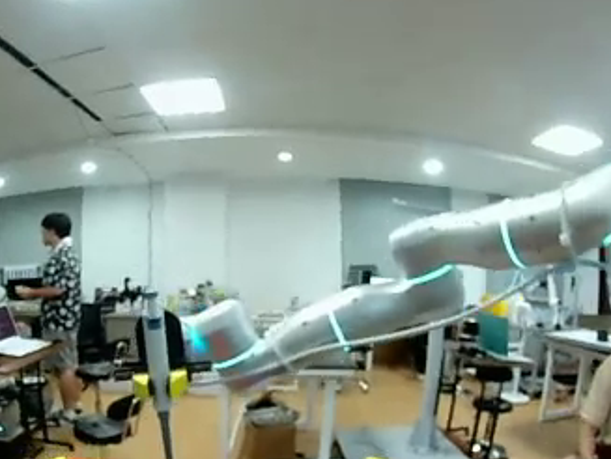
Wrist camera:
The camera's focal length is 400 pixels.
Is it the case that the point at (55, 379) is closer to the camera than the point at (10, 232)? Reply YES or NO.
YES
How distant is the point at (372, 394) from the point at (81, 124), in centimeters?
It's about 386 cm.
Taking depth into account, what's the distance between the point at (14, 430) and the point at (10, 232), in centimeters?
That's roughly 435 cm.
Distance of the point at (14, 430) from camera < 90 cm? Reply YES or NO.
NO
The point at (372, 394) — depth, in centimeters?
That's 368 cm.
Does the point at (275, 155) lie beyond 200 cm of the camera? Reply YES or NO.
YES
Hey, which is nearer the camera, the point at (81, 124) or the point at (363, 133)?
It's the point at (81, 124).
